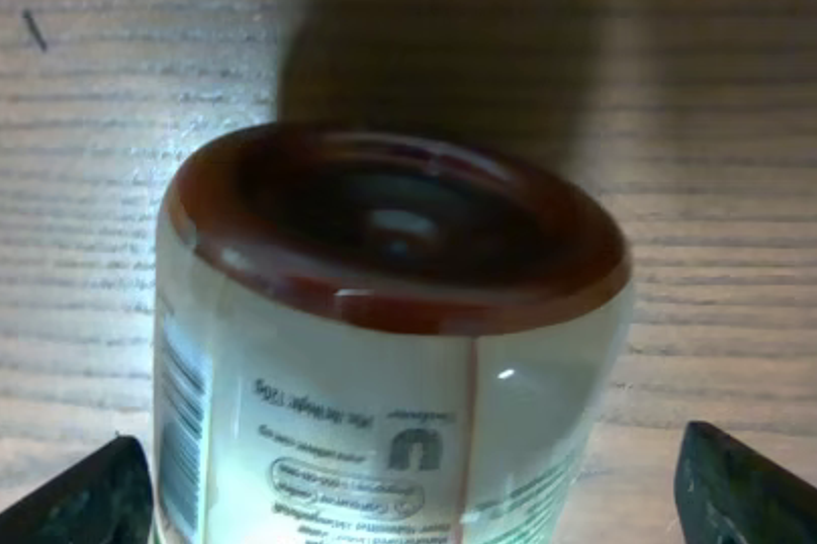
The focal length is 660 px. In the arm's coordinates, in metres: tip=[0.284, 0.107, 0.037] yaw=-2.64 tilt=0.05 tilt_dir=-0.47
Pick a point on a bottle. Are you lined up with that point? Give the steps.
Bottle: pixel (421, 474)
Where the gripper would land: (399, 490)
Gap right in the image ≈ 0.003 m
Gap up in the image ≈ 0.019 m
Image right, in the arm's axes = (cos(yaw), sin(yaw)) = (cos(-2.64), sin(-2.64)) = (-0.877, -0.481)
Image up, in the arm's axes = (-sin(yaw), cos(yaw)) = (0.481, -0.877)
Move = gap right × image right + gap up × image up = 0.003 × (-0.877, -0.481) + 0.019 × (0.481, -0.877) = (0.007, -0.018) m
New position = tip + move = (0.284, 0.107) + (0.007, -0.018) = (0.291, 0.089) m
Length of the move = √(0.007² + (-0.018)²) = 0.019 m
Lined up (within 0.02 m)? 0.019 < 0.02, so yes
